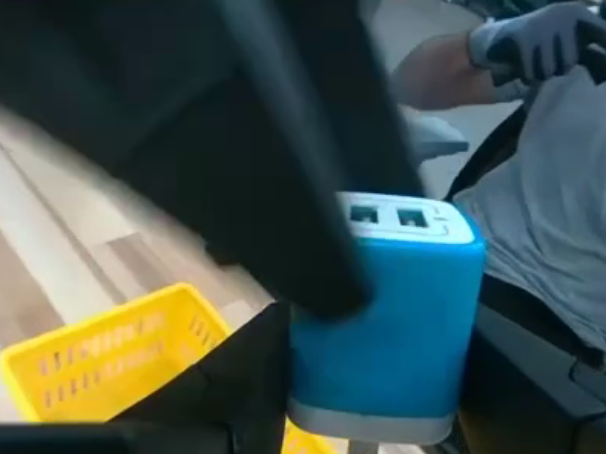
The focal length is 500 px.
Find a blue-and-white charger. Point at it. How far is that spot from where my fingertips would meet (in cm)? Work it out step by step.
Where the fingertips would meet: pixel (373, 323), depth ≈ 11.0 cm
Blue-and-white charger: pixel (385, 316), depth ≈ 8.2 cm
Forward = object depth − fingertip depth = 8.2 − 11.0 = -2.8 cm
Right of the fingertips ≈ 0.0 cm
Down from the fingertips ≈ -0.6 cm
Total distance = √(forward² + right² + down²) = √((-2.8)² + 0.0² + (-0.6)²) = 2.9 cm
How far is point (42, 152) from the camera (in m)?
0.46
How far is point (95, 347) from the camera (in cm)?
28.5
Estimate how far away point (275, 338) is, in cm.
8.5
